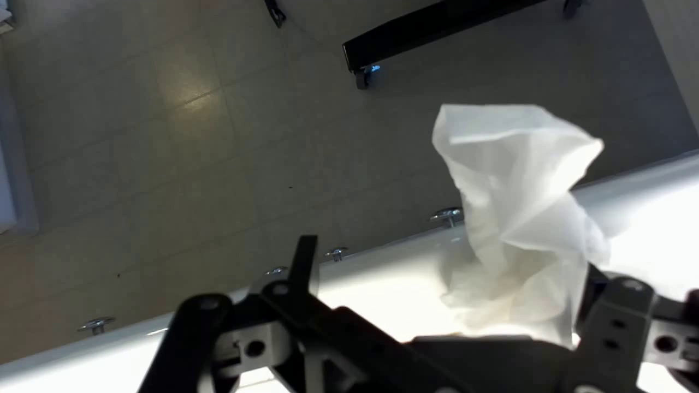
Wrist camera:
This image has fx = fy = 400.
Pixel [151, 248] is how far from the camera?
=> Approx. 130 cm.
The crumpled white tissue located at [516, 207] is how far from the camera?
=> Approx. 14 cm.
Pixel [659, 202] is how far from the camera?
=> Approx. 15 cm.
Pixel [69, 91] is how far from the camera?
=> Approx. 145 cm.
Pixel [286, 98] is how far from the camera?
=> Approx. 122 cm.
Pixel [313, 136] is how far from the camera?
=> Approx. 120 cm.
